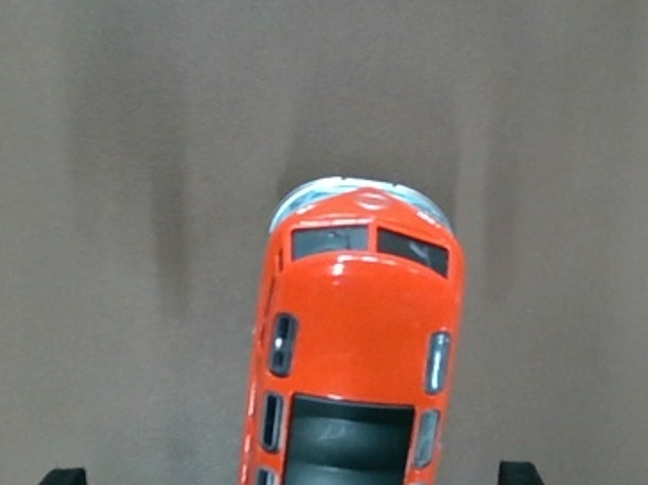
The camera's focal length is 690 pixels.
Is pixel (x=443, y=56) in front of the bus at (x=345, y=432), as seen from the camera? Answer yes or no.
No
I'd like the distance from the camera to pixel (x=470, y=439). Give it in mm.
Approx. 206mm
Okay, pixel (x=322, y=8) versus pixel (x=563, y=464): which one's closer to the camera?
Pixel (x=322, y=8)
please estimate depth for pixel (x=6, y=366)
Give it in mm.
Approx. 198mm
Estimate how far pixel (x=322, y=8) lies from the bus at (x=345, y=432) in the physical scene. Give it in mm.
Approx. 107mm
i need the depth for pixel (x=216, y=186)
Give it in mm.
Approx. 189mm
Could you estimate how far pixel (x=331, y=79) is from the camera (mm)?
Approx. 184mm
